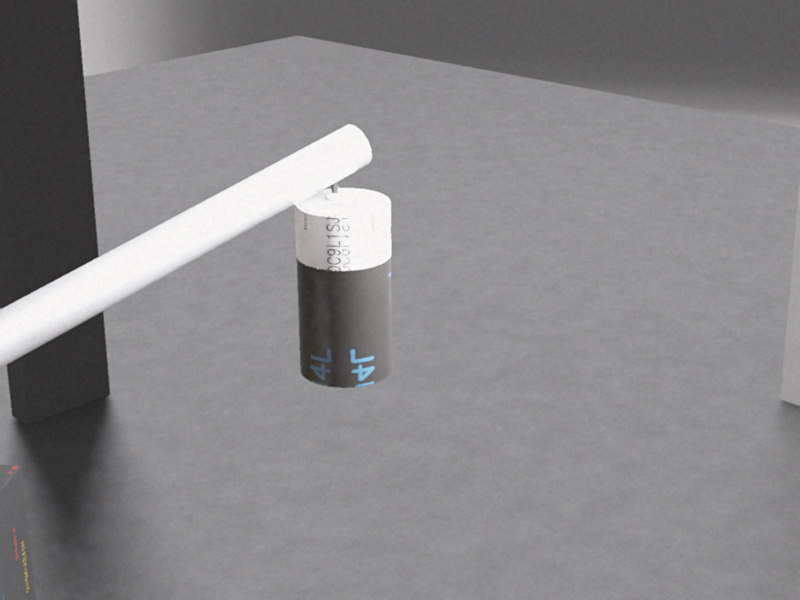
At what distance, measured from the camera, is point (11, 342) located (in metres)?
0.351

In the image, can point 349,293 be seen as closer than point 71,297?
No

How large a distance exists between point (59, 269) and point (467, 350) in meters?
0.908

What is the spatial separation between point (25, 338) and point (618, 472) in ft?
8.053

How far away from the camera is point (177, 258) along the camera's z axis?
0.375 metres

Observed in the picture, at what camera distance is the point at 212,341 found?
3.346 metres

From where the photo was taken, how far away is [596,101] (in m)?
5.486

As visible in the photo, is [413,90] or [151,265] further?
[413,90]

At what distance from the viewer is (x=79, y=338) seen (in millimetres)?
2981

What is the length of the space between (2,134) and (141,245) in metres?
2.478

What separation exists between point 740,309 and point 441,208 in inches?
41.66

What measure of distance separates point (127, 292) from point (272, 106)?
514.8cm

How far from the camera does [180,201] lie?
4352 millimetres

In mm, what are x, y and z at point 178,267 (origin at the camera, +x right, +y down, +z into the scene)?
(-56, -8, 378)

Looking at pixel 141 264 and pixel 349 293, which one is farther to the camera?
pixel 349 293

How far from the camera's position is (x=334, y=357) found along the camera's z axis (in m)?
0.411

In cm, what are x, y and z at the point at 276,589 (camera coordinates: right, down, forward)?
(-19.5, 45.8, 237.4)

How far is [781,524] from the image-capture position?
2555 millimetres

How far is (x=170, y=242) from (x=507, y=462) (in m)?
2.440

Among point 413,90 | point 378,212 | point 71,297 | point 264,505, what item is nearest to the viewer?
point 71,297

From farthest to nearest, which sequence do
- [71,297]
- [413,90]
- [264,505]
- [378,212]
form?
[413,90] → [264,505] → [378,212] → [71,297]

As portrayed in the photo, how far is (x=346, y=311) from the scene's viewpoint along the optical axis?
1.331 feet

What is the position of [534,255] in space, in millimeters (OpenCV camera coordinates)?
(347, -115, 3878)
